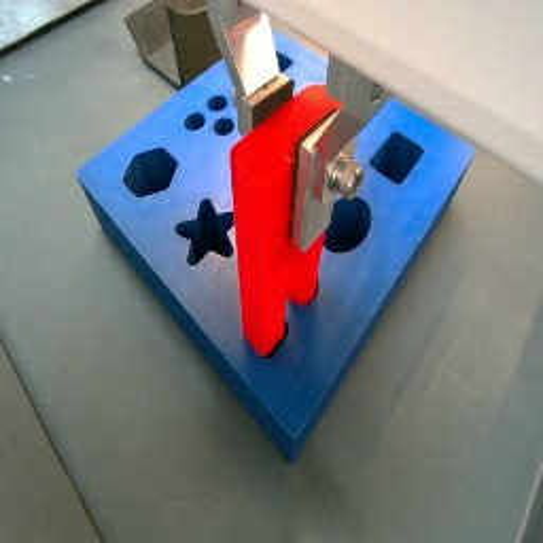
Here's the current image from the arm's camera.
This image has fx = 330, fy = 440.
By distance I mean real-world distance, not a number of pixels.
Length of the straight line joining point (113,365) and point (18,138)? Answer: 0.254 meters
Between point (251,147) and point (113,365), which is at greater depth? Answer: point (113,365)
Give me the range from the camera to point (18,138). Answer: 0.360 meters
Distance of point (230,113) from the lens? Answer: 0.292 meters
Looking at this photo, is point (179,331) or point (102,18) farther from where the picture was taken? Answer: point (102,18)
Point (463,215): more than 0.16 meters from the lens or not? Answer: yes
